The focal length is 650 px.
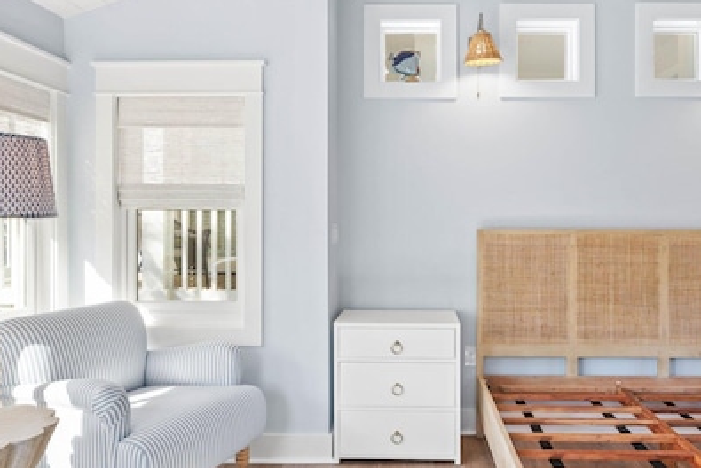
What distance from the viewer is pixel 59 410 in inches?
94.9

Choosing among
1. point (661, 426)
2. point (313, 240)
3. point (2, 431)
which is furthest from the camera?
point (313, 240)

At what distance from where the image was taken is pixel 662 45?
3588mm

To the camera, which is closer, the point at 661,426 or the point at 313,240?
the point at 661,426

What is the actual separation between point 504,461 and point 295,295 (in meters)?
1.37

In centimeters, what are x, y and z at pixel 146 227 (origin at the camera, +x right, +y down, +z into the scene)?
(-106, -3, 351)

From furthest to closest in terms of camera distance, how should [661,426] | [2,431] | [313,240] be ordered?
[313,240], [661,426], [2,431]

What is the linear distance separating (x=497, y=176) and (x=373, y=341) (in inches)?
47.1

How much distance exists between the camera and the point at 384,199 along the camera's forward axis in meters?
3.66

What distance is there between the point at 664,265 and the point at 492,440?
147cm

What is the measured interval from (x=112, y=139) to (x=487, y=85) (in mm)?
2002

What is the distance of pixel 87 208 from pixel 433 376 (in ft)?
6.36

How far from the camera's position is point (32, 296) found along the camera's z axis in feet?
10.9

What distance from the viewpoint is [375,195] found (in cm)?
366

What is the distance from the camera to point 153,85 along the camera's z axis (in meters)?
3.35

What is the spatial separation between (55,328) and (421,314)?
170cm

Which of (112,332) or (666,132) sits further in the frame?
(666,132)

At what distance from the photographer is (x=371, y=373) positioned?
3152mm

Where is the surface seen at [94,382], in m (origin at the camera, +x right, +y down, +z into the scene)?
(-0.90, 0.52, 2.39)

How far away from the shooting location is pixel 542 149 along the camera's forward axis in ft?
11.7

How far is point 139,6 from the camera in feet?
11.0

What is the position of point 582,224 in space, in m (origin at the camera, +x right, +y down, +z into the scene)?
(1.31, -0.06, 3.56)
